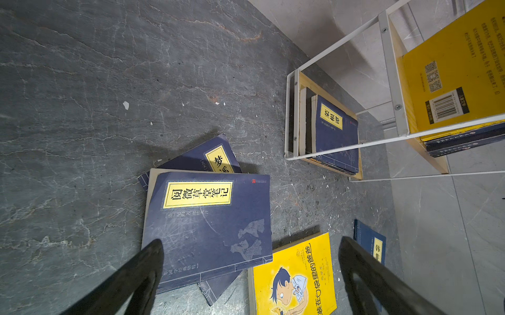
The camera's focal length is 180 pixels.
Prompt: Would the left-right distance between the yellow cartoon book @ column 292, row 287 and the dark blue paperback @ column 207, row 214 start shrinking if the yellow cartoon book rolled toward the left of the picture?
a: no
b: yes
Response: b

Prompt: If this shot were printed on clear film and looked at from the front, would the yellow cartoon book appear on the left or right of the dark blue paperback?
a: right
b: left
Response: a

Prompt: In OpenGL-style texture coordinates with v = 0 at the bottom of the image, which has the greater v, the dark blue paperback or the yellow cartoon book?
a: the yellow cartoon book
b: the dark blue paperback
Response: b

